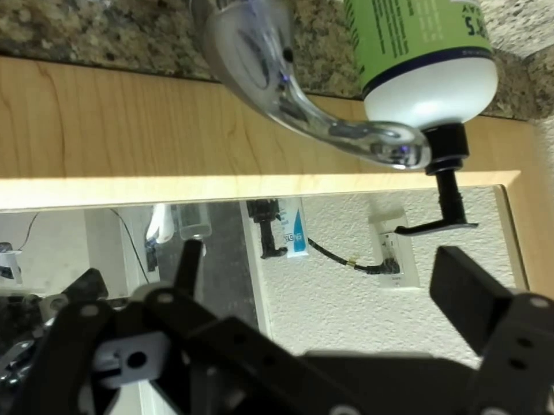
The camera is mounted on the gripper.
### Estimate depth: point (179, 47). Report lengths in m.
0.231 m

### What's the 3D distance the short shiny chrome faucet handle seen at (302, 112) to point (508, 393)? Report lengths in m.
0.121 m

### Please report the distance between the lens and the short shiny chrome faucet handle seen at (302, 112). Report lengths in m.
0.171 m

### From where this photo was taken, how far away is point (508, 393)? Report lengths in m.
0.078 m

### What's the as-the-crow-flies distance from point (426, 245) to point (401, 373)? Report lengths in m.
0.592 m

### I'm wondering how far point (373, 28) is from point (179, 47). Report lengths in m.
0.105 m

